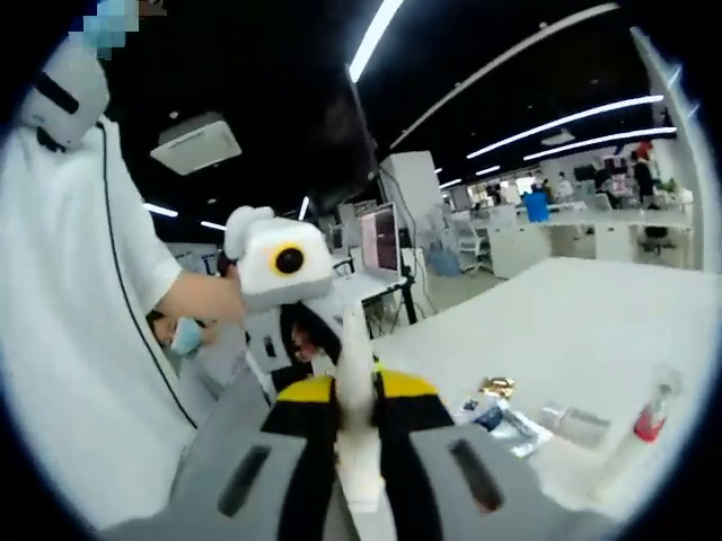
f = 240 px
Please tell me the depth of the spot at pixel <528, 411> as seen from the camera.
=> 24.3 cm
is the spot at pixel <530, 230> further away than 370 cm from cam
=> No
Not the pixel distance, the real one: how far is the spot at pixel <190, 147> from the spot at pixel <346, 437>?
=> 316.5 cm
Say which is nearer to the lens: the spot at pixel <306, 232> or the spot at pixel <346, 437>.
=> The spot at pixel <346, 437>
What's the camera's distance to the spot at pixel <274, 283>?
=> 17.1 cm
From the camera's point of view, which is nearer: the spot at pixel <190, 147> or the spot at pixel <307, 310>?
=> The spot at pixel <307, 310>
